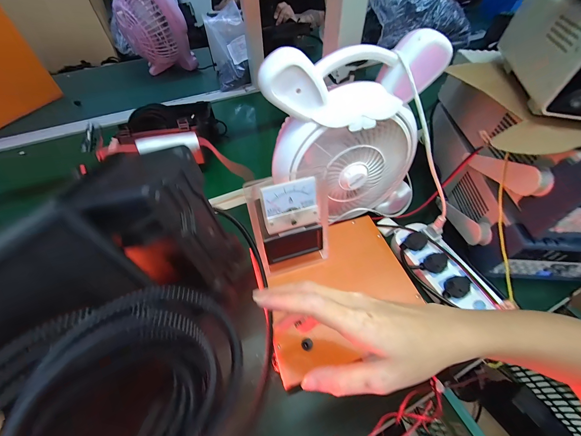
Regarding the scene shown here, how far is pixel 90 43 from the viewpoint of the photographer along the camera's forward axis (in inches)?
59.01

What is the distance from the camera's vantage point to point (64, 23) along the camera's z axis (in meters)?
1.41

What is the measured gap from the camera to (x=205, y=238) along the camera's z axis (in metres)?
0.23

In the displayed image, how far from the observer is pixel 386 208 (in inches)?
17.41

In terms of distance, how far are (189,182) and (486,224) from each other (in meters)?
0.42

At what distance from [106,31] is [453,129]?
201.2 centimetres

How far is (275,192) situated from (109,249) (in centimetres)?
15.0

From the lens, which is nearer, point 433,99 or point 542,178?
point 542,178

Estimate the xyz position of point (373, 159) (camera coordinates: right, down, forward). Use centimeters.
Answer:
(11.6, -8.2, 34.3)

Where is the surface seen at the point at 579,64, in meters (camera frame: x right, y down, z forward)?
(0.281, -0.149, 0.237)

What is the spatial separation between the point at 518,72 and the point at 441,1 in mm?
1071

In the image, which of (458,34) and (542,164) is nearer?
(542,164)

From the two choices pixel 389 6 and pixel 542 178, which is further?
pixel 389 6

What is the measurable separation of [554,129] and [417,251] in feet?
0.71

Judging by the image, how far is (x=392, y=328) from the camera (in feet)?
0.54

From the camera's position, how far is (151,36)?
2.571 ft

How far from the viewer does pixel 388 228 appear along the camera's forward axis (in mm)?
428

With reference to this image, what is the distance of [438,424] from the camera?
28.48 inches

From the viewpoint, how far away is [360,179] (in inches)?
13.69

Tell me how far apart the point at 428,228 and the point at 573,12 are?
0.28m

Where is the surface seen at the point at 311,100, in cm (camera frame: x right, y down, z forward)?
(2.5, -13.6, 28.3)

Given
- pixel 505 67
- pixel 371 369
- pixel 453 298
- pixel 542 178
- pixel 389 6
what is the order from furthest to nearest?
pixel 389 6 → pixel 505 67 → pixel 453 298 → pixel 542 178 → pixel 371 369

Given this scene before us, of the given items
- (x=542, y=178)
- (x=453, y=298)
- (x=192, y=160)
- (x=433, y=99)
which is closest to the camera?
(x=192, y=160)
